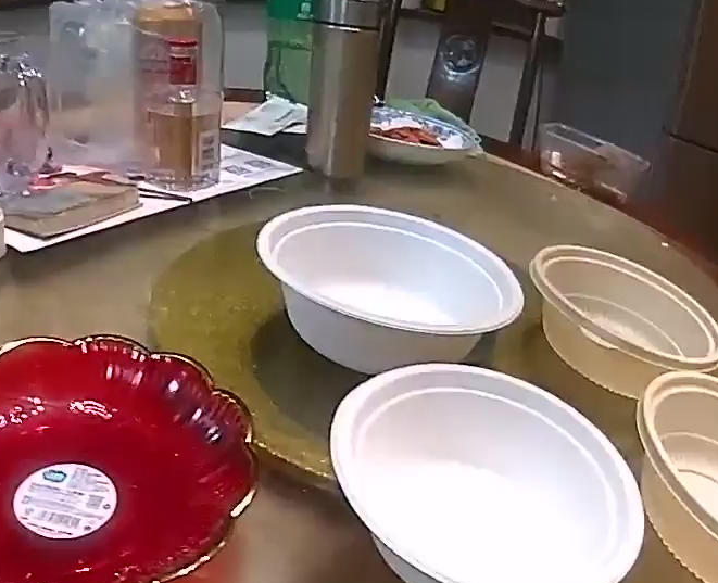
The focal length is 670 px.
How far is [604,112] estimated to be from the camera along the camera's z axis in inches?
66.90

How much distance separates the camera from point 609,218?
815 millimetres

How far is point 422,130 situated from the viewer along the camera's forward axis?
0.805 m

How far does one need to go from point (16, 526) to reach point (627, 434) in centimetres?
34.3

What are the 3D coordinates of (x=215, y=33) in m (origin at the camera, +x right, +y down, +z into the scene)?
(-0.115, -0.242, 0.577)

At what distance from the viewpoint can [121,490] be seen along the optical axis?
25.1 centimetres

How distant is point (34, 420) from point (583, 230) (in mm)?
641

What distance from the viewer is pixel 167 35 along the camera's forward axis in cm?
53.2

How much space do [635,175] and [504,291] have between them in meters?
0.643

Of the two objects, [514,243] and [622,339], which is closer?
[622,339]

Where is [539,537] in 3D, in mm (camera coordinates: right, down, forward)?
(81, 98, 266)

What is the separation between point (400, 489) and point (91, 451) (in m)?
0.135

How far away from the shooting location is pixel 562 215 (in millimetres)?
772

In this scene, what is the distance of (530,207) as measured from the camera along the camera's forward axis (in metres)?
0.765

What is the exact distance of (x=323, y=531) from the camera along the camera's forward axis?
0.976 feet

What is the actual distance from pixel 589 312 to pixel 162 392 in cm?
32.8

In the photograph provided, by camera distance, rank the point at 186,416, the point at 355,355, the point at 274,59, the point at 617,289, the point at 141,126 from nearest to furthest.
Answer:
the point at 186,416
the point at 355,355
the point at 617,289
the point at 141,126
the point at 274,59

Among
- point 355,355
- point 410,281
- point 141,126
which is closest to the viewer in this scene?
point 355,355

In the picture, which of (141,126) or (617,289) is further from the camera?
(141,126)

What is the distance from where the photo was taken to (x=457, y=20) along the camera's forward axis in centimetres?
150.7

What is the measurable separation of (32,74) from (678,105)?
145.7 cm

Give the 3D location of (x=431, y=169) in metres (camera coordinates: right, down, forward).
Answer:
(0.092, -0.147, 0.801)
